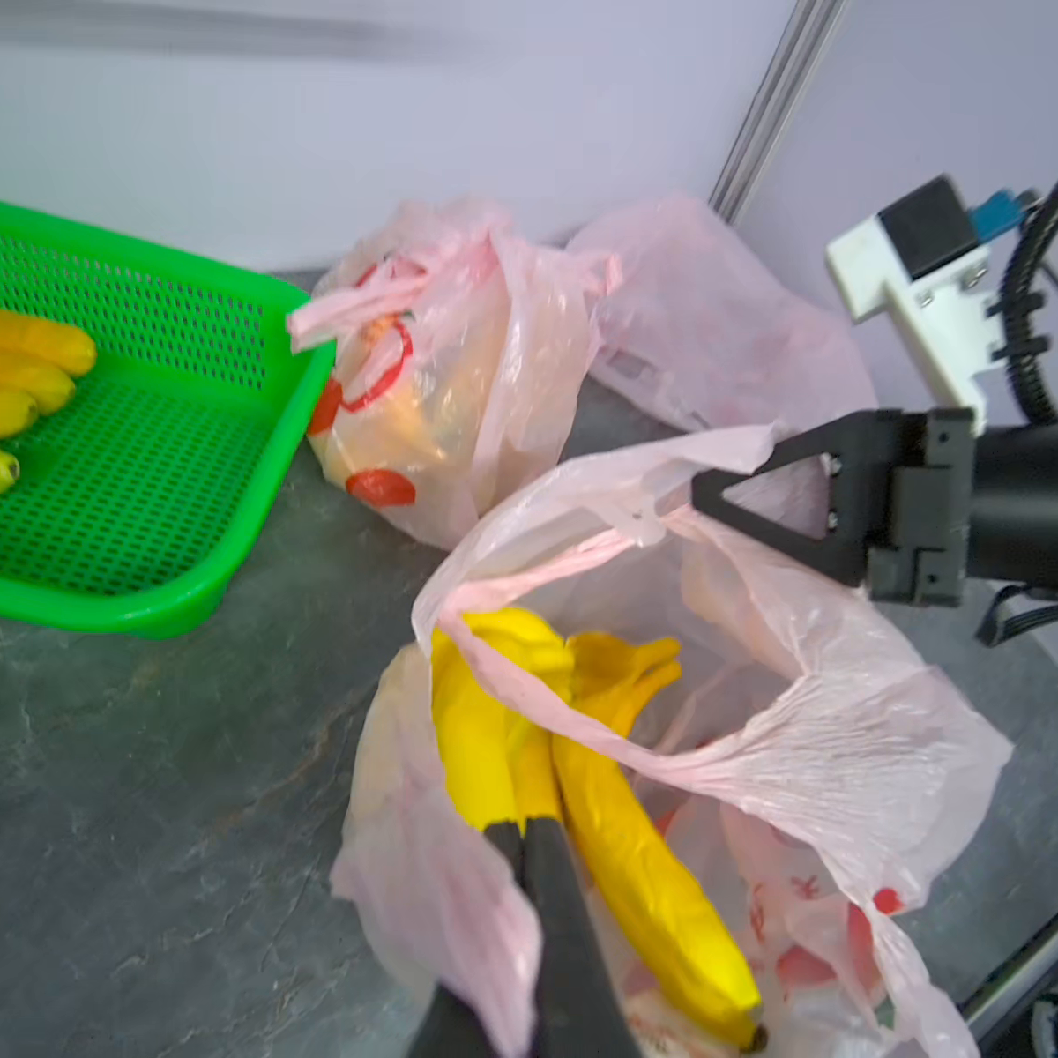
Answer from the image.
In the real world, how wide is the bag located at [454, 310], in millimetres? 191 millimetres
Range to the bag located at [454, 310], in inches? 16 inches
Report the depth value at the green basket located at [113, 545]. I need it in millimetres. 396 millimetres
